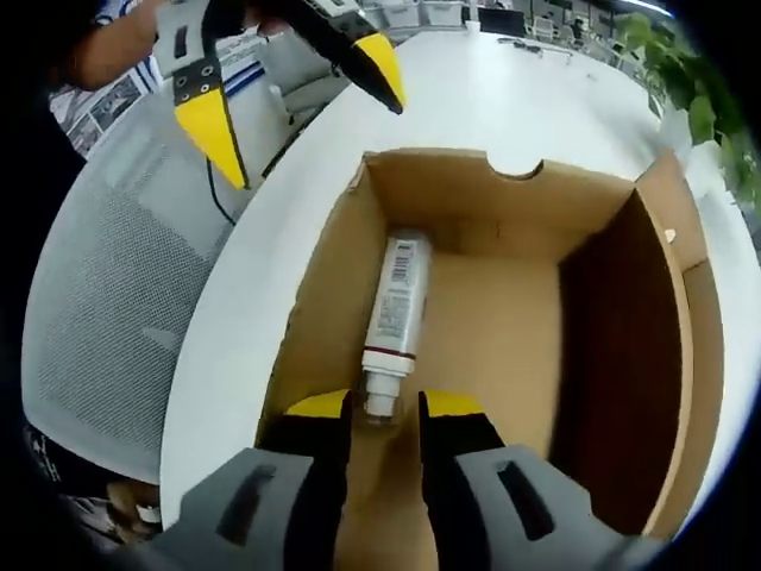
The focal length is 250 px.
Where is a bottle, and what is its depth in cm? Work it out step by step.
Pixel: (402, 286)
Endpoints: (369, 321), (420, 330)
Size in the image = √((420 − 369)² + (330 − 321)²) = 52 px
True size ≈ 2.8 cm
Distance from the camera = focal length × true size / size in the image = 250 × 2.8 / 52 = 13.5 cm
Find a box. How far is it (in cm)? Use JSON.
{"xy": [572, 306], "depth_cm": 13.7}
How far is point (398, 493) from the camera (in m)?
0.111
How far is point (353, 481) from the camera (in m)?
0.119
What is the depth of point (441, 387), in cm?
13.8
